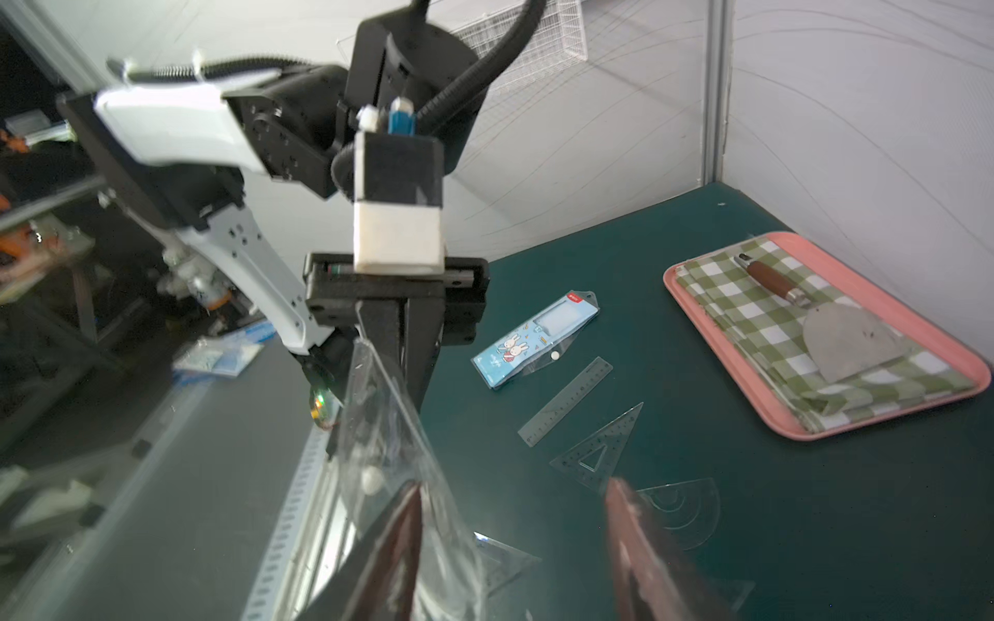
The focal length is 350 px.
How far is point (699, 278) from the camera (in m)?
0.580
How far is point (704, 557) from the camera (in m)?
0.333
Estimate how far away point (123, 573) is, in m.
0.489
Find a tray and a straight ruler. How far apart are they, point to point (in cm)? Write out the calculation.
Tray: pixel (847, 281), depth ~ 49.5 cm
Straight ruler: pixel (557, 408), depth ~ 49.3 cm
Difference in the image plane ~ 44.5 cm
Depth difference = 49.5 - 49.3 = 0.2 cm
Straight-line distance = sqrt(difference in the image plane**2 + depth difference**2) = sqrt(44.5**2 + 0.2**2) = 44.5 cm
